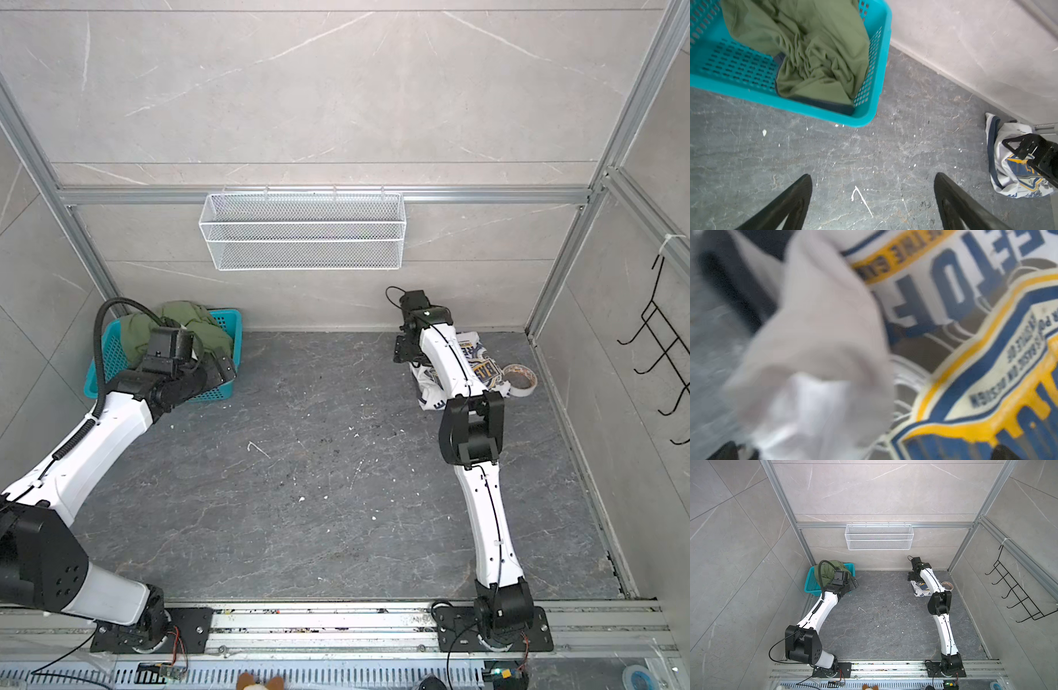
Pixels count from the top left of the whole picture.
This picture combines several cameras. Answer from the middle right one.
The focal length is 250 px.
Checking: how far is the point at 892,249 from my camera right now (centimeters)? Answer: Looks like 9.8 cm.
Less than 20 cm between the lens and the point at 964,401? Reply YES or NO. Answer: YES.
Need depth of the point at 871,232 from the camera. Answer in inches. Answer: 3.8 in, roughly.
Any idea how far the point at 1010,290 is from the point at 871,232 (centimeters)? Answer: ~7.6 cm
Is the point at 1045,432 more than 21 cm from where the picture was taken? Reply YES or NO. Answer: NO.
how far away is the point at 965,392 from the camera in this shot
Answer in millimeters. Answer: That's 121 mm.
